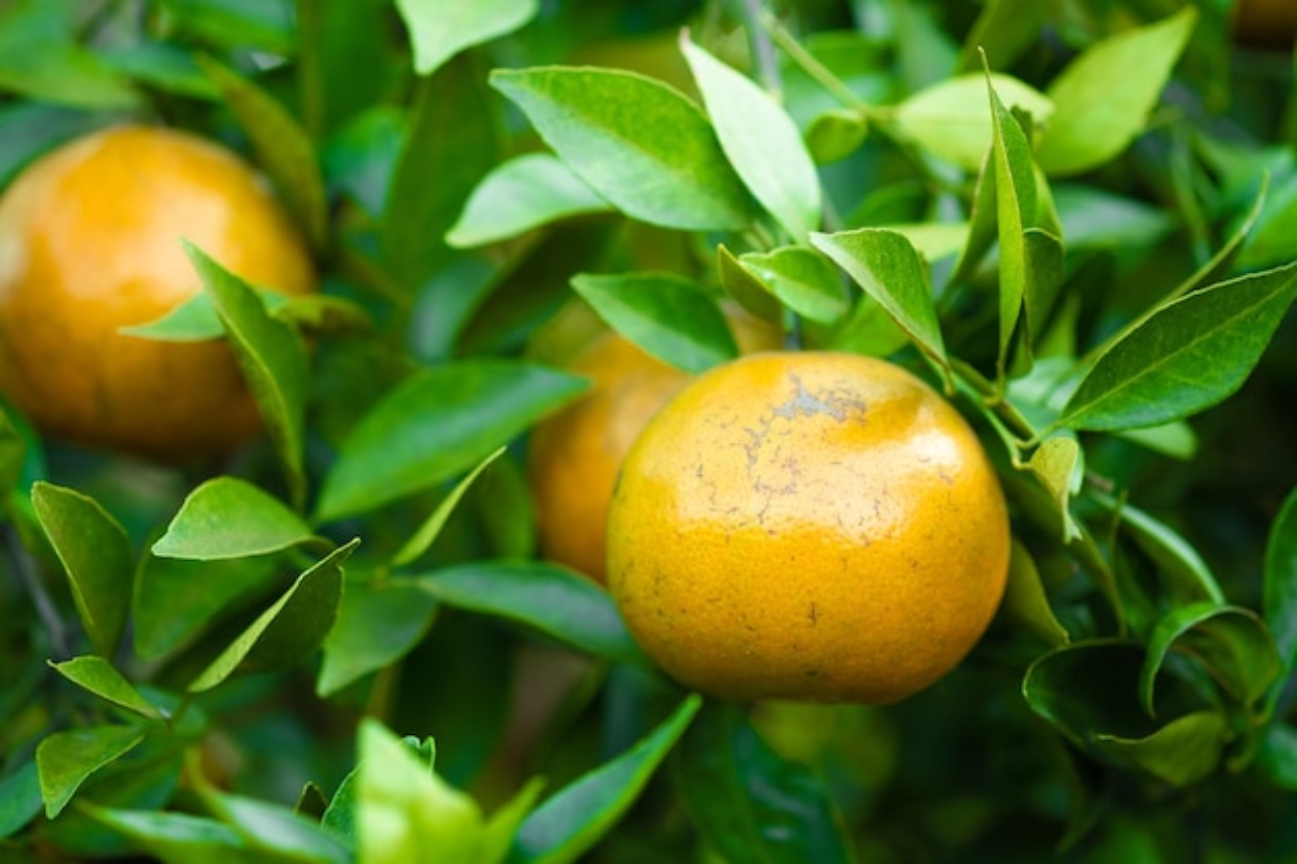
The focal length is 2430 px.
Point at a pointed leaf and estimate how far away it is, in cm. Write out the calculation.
Location: (632, 144)
Endpoints: (496, 71), (751, 218)
Size in pixels = √((751 − 496)² + (218 − 71)²) = 294 px
Physical size ≈ 5.2 cm
Depth = focal length × physical size ÷ size in pixels = 2430 × 5.2 ÷ 294 = 43.0 cm
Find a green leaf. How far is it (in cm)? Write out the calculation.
Location: (438, 429)
Endpoints: (320, 494), (574, 376)
Size in pixels = √((574 − 320)² + (494 − 376)²) = 280 px
Physical size ≈ 5.6 cm
Depth = focal length × physical size ÷ size in pixels = 2430 × 5.6 ÷ 280 = 48.6 cm
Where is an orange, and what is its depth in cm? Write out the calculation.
Location: (806, 531)
Endpoints: (608, 531), (1005, 535)
Size in pixels = √((1005 − 608)² + (535 − 531)²) = 397 px
Physical size ≈ 6.6 cm
Depth = focal length × physical size ÷ size in pixels = 2430 × 6.6 ÷ 397 = 40.4 cm
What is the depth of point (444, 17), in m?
0.470
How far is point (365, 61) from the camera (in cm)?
54.2
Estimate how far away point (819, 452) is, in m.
0.399
